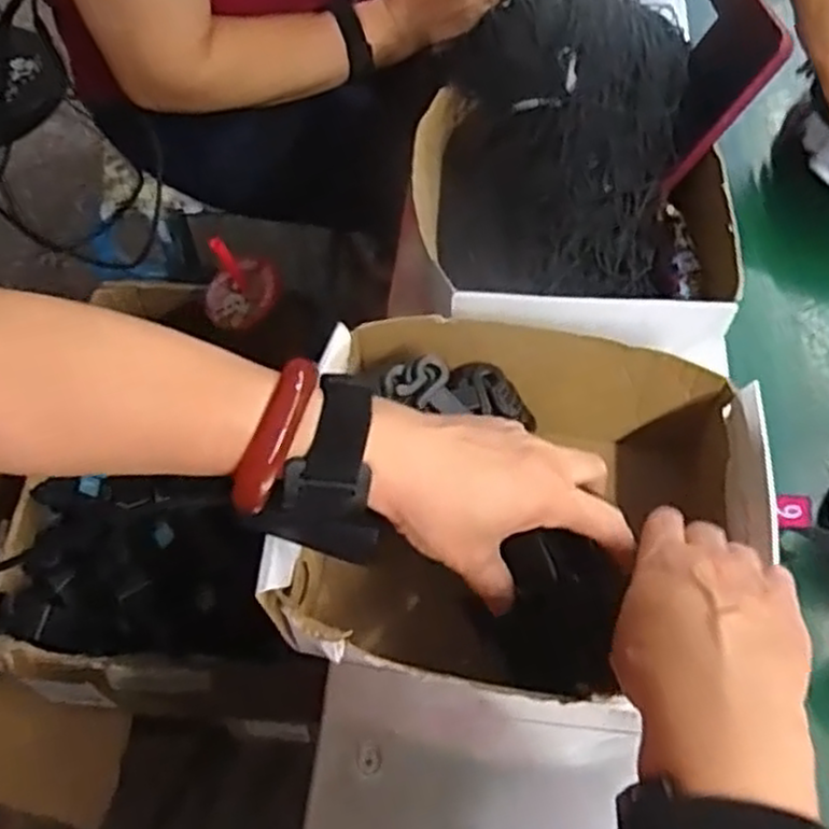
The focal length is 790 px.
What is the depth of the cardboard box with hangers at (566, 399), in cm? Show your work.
Opposite edges: (261, 554), (779, 554)
Actual size: about 29.7 cm
Apparent size = 779 - 261 = 518 px
Depth = focal length * actual size / apparent size = 790 * 29.7 / 518 = 45.3 cm
